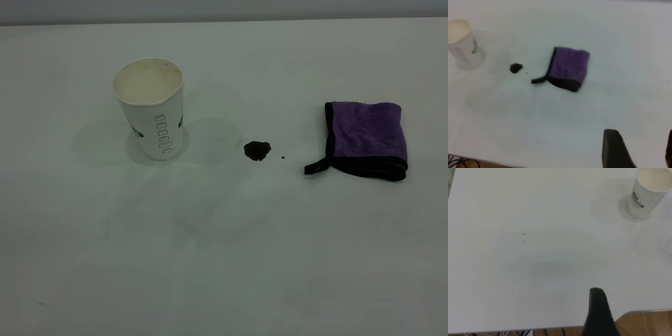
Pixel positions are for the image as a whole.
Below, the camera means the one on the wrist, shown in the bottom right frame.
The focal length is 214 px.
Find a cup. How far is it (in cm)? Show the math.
Location: (648, 191)
Opposite edges: (632, 188), (664, 196)
Size in the image = √((664 - 632)² + (196 - 188)²) = 33 px
Actual size ≈ 7.1 cm
Depth = focal length × actual size / size in the image = 214 × 7.1 / 33 = 46.0 cm
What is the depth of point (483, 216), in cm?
58.6
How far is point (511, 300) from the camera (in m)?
0.485
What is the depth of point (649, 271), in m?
0.512
